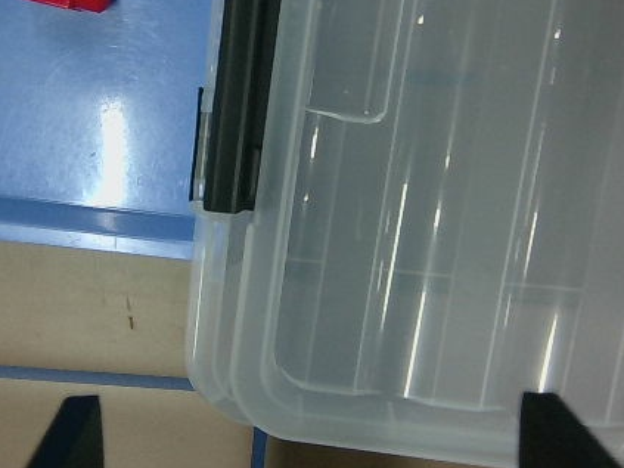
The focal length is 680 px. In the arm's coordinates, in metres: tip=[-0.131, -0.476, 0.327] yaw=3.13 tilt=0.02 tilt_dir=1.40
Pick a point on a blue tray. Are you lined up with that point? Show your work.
Blue tray: pixel (24, 121)
Where the gripper would land: (281, 177)
Offset right in the picture: about -0.179 m
Offset up in the picture: about 0.041 m
Picture right, in the arm's axes = (cos(yaw), sin(yaw)) = (cos(3.13), sin(3.13)) = (-1.000, 0.012)
Picture up, in the arm's axes = (-sin(yaw), cos(yaw)) = (-0.012, -1.000)
Move = offset right * picture right + offset up * picture up = -0.179 * (-1.000, 0.012) + 0.041 * (-0.012, -1.000) = (0.179, -0.043) m
Goal = tip + move = (-0.131, -0.476) + (0.179, -0.043) = (0.048, -0.519) m
Length of the move = sqrt(0.179^2 + (-0.043)^2) = 0.184 m
Lined up (within 0.02 m)? 0.184 >= 0.02, so no
